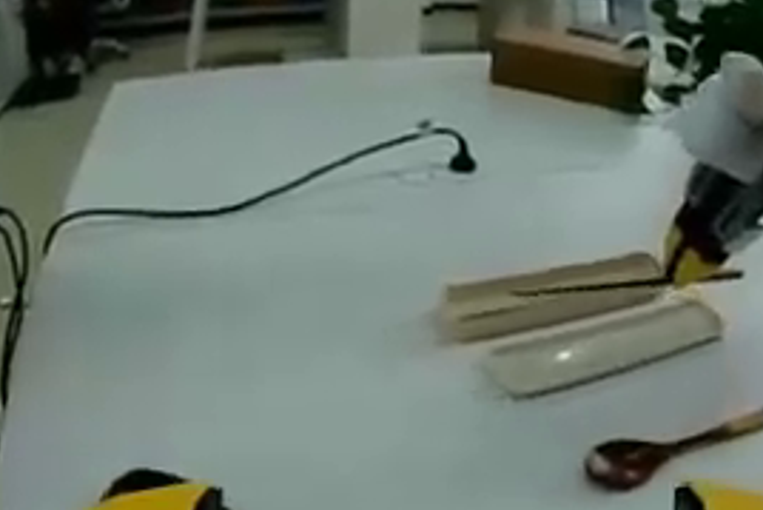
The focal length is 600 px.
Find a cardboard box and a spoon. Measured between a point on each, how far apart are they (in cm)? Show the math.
Cardboard box: at (585, 69), depth ≈ 110.5 cm
Spoon: at (622, 465), depth ≈ 38.6 cm
Gap across the image ≈ 46.5 cm
Depth gap = 110.5 - 38.6 = 71.9 cm
Straight-line distance = √(gap across the image² + depth gap²) = √(46.5² + 71.9²) = 85.6 cm
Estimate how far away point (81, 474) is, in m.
0.34
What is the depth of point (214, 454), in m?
0.38
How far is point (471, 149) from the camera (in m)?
0.89
